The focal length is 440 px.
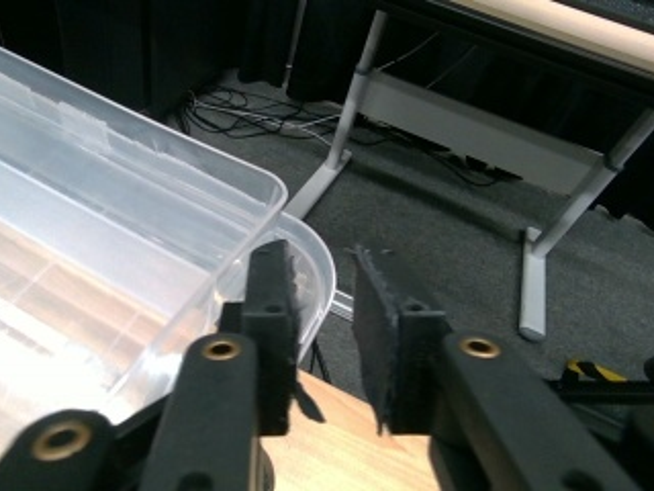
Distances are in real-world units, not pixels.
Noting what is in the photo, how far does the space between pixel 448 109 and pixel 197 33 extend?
2.921 feet

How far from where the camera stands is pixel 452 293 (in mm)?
1371

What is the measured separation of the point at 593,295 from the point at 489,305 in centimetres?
40.9

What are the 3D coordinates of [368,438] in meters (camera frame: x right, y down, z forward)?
(0.027, 0.127, 0.294)

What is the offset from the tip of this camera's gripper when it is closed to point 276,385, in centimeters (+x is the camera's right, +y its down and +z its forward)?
(-0.7, 1.7, -3.3)

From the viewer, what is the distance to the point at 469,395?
0.064 metres

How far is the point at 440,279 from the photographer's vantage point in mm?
1400

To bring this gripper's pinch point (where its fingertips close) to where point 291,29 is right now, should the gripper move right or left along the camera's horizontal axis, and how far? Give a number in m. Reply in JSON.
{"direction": "left", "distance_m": 0.144}

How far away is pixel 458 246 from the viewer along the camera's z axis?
5.031 ft

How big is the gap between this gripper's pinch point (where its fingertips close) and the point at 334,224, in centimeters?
133.5

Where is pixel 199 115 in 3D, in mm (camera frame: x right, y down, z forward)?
(-493, -499, 1666)

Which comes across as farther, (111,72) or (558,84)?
(558,84)

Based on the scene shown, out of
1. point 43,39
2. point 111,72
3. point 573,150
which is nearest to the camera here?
point 43,39

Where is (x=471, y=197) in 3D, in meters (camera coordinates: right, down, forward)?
(0.545, -0.184, 1.754)

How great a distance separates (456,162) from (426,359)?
1.911 meters

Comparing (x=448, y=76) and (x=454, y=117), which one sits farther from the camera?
(x=448, y=76)

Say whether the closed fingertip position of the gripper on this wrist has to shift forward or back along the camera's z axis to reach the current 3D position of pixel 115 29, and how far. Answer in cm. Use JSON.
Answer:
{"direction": "forward", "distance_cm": 104.7}

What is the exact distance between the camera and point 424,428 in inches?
3.23

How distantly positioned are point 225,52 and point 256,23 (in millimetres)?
171

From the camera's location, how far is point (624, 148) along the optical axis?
126.0 cm

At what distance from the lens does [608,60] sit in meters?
0.734

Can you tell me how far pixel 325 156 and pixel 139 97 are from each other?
0.694 m

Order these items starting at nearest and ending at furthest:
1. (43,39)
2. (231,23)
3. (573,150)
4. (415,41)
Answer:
1. (43,39)
2. (573,150)
3. (415,41)
4. (231,23)

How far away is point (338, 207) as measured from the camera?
1.511m

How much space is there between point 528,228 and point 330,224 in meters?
0.734

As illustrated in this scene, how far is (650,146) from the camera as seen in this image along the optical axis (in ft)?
5.512

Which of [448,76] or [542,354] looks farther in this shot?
[448,76]
